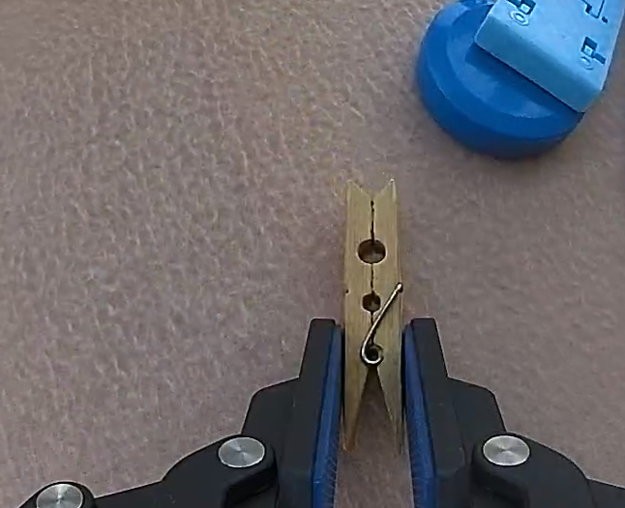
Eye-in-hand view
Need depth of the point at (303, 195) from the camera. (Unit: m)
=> approximately 0.144 m
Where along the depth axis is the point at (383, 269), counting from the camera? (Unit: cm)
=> approximately 12.5 cm
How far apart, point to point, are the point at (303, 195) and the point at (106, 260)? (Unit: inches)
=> approximately 2.0 in
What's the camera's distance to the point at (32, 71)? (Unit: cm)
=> approximately 15.0 cm
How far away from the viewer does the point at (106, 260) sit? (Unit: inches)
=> approximately 5.3 in
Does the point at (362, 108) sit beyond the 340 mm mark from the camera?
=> no
